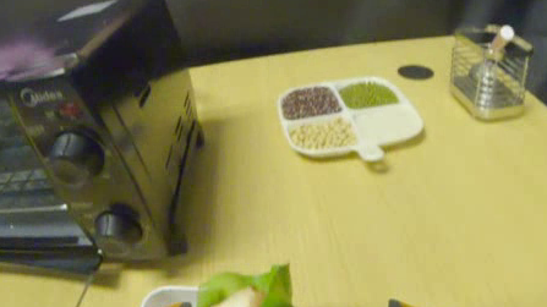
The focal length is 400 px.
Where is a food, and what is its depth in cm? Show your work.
Position in the image: (329, 133)
Edge pixels: (292, 140), (352, 130)
Apparent size = sqrt((352 - 292)^2 + (140 - 130)^2) = 61 px
Physical size: about 6.4 cm
Distance from the camera = focal length * physical size / apparent size = 400 * 6.4 / 61 = 42.0 cm
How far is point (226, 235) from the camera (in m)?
0.325
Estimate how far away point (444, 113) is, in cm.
44.2
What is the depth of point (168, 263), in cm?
30.3
